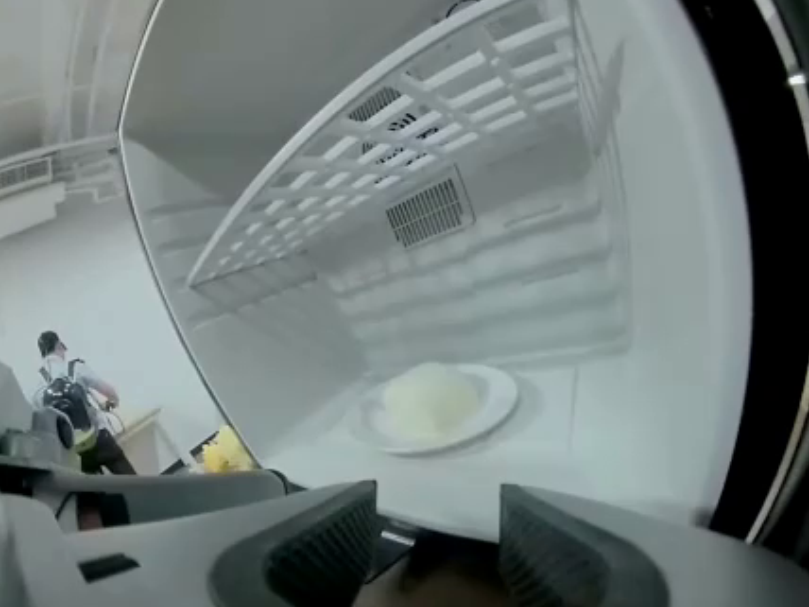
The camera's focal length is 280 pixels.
- Would you mind estimating how wide the food at (431,401) is?
- Edge to edge, the food at (431,401) spans 8.1 centimetres.
- what depth is the food at (431,401) at
- From the look of it, the food at (431,401) is 22.5 centimetres from the camera.
- Not the pixel distance, the real one: how far is the food at (431,401) from the plate at (373,428)?
- A straight line from the food at (431,401) to the plate at (373,428) would be 7.3 centimetres long.
